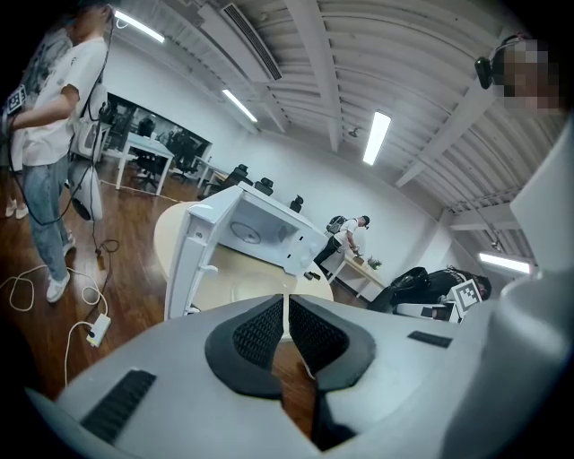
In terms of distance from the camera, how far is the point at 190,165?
309.6cm

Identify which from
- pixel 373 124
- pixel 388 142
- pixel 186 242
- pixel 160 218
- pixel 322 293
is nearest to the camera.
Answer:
pixel 186 242

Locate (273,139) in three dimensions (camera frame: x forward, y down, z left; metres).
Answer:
(3.570, -2.672, 0.404)

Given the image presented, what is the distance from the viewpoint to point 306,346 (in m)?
0.077

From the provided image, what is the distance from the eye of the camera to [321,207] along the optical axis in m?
3.168

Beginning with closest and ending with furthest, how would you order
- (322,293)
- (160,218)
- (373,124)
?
1. (160,218)
2. (322,293)
3. (373,124)

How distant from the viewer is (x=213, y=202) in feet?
0.557

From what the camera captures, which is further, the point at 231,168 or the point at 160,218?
the point at 231,168

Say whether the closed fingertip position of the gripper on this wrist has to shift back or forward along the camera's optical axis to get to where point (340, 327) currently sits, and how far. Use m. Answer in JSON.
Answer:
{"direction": "back", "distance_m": 0.052}

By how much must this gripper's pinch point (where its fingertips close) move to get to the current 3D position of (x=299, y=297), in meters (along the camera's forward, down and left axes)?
(-0.011, 0.000, -0.001)

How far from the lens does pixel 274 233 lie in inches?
31.05

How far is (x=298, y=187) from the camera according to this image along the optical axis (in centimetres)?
335.8

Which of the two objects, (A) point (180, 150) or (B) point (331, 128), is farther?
(A) point (180, 150)

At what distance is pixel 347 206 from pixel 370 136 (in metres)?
1.702

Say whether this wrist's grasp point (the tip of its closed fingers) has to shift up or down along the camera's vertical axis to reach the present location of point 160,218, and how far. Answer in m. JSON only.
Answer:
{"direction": "up", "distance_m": 0.097}

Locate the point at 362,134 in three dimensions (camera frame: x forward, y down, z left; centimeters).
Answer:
(222.9, -193.7, -153.3)

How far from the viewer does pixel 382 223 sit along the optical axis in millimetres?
2692

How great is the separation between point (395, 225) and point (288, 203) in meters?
2.615

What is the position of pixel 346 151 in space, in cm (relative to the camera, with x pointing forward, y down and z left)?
(289.2, -189.6, -143.6)

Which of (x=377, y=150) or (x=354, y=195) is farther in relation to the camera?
(x=354, y=195)

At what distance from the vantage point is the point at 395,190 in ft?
8.355

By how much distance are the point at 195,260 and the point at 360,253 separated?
3.317 m

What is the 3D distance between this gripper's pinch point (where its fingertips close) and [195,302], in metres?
0.298

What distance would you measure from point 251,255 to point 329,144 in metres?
3.537

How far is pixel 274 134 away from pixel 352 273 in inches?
172.70

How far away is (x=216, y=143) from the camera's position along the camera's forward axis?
355.5cm

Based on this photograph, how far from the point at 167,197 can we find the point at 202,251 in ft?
9.244
